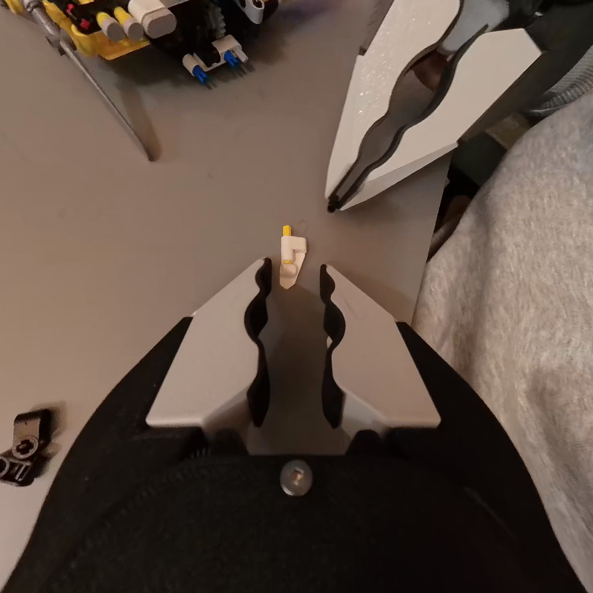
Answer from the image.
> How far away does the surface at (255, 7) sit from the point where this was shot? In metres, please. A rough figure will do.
0.15 m
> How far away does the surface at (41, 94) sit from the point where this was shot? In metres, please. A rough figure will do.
0.14 m
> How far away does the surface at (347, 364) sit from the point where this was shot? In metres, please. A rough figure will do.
0.08 m
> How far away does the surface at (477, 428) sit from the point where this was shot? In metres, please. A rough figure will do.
0.06 m
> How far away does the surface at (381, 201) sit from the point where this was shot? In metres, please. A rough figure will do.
0.19 m
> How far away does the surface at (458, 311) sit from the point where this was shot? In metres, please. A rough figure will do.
0.17 m
